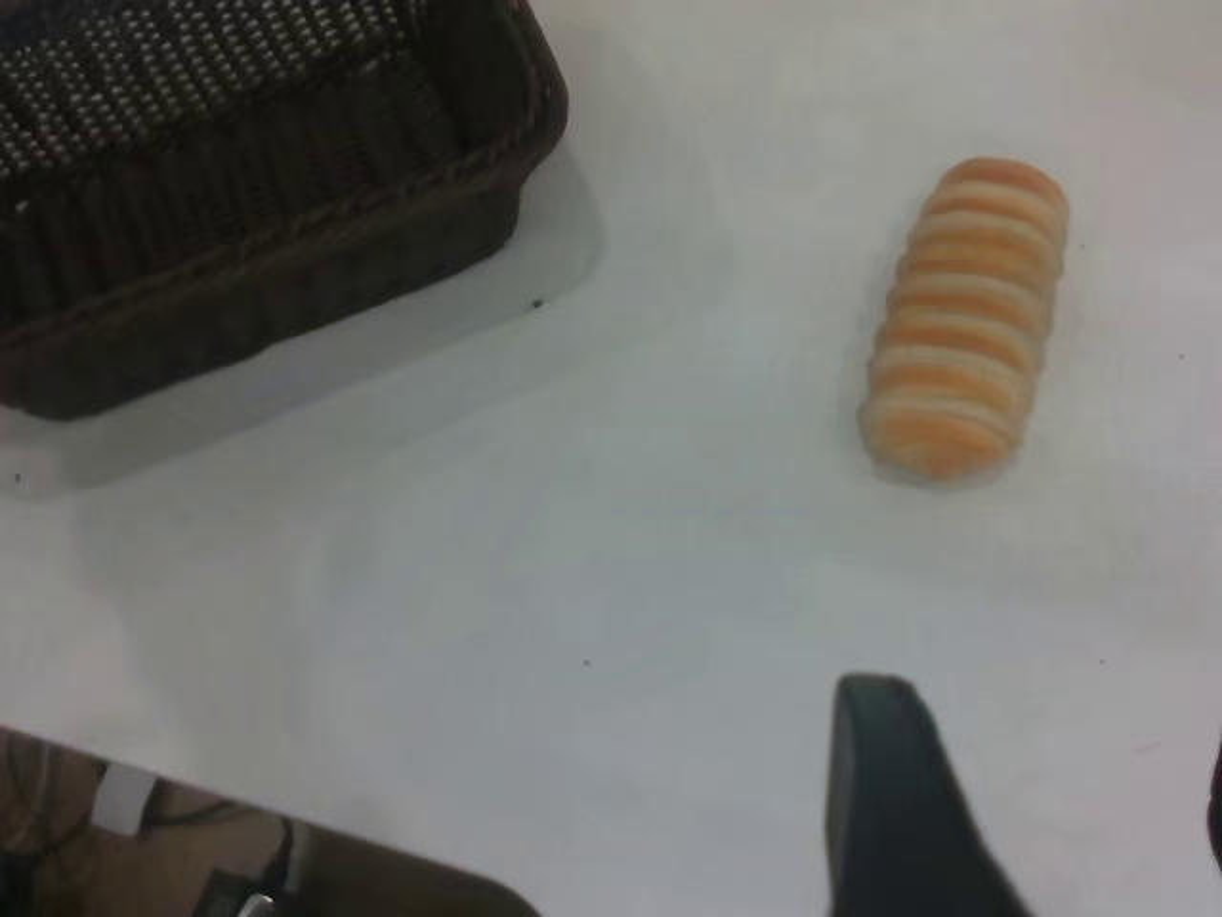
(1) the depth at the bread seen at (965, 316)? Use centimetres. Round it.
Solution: roughly 46 cm
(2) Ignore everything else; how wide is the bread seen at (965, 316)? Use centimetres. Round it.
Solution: roughly 6 cm
